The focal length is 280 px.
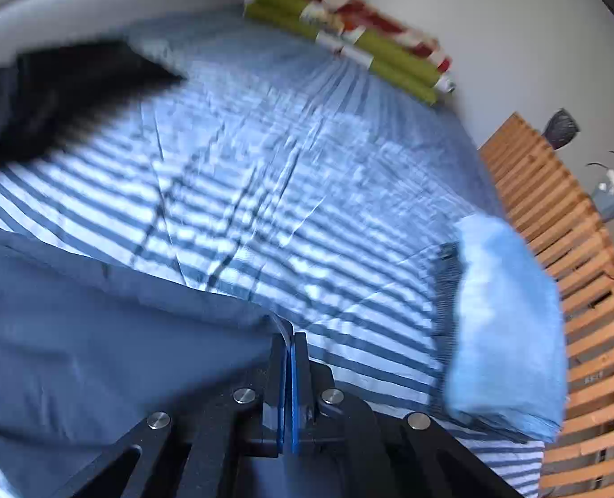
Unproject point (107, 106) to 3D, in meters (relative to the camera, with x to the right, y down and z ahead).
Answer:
(-0.271, -0.209, 0.273)

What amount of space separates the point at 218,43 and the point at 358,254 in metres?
0.692

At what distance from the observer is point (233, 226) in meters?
0.270

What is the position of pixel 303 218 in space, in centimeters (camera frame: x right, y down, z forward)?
(-0.4, -3.4, 31.1)

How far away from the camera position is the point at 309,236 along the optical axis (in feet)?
0.988

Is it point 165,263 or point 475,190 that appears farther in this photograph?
point 475,190

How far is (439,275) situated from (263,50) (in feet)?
2.378

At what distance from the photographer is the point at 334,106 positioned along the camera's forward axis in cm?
53.5

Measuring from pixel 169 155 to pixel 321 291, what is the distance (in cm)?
23.5

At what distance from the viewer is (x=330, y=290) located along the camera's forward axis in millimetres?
276

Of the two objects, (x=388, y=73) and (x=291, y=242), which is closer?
(x=291, y=242)

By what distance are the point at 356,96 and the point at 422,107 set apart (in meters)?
0.455

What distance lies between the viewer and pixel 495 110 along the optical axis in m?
1.174

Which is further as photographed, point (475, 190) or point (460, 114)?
point (460, 114)

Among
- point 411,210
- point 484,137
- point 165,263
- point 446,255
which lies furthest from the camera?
point 484,137

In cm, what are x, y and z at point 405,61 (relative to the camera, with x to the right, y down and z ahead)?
(40.5, -75.6, 87.0)

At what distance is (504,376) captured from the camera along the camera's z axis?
203 millimetres

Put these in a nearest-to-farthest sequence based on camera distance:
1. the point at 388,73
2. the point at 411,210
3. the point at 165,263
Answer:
the point at 165,263
the point at 411,210
the point at 388,73

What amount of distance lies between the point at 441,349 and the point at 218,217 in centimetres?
27.8

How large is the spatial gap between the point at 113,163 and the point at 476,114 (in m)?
1.707

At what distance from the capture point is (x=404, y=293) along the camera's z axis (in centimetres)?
31.6

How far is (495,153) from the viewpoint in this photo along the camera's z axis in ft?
2.981

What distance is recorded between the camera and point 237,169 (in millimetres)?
314
